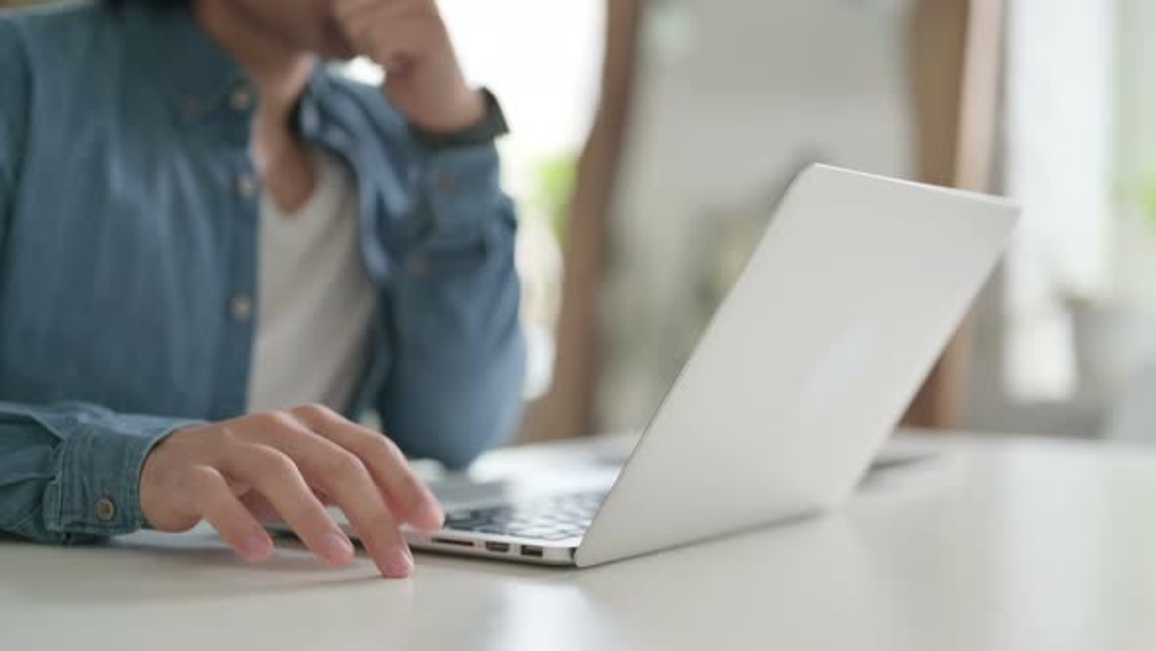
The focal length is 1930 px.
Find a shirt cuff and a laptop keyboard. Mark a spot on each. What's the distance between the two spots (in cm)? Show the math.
Shirt cuff: at (104, 475), depth: about 93.8 cm
Laptop keyboard: at (531, 518), depth: about 102.1 cm
Gap across the image: about 20.8 cm
Depth gap = 102.1 - 93.8 = 8.3 cm
Straight-line distance = sqrt(gap across the image^2 + depth gap^2) = sqrt(20.8^2 + 8.3^2) = 22.4 cm
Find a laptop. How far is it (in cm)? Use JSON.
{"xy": [763, 383], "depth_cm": 93.4}
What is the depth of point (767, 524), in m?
1.074
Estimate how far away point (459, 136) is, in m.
1.453
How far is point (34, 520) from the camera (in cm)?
96.3
